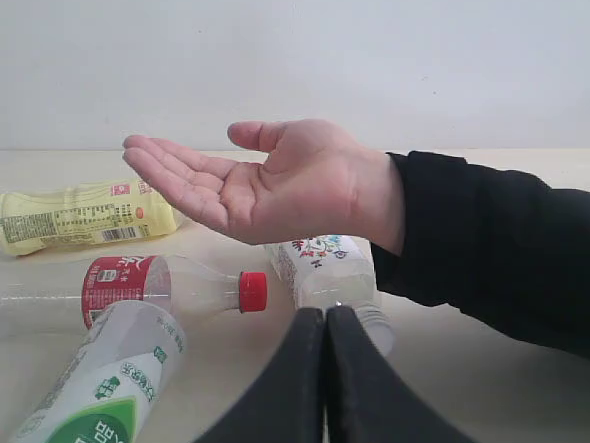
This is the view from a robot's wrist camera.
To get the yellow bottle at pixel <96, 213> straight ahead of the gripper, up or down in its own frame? down
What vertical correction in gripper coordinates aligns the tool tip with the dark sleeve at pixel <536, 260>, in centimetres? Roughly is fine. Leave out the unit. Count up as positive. -4
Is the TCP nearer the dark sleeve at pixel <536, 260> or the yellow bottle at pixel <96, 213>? dark sleeve
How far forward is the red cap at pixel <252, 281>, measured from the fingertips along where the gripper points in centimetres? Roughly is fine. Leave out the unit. 22
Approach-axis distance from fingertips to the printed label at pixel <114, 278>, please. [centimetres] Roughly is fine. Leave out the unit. 21
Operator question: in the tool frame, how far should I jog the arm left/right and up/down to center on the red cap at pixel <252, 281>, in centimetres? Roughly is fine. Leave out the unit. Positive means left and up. (5, -10)
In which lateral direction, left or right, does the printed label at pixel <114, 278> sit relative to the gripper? left
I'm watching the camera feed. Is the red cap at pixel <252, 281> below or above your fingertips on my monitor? above
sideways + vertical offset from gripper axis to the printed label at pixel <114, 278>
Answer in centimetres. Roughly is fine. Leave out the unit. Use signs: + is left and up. (14, -10)
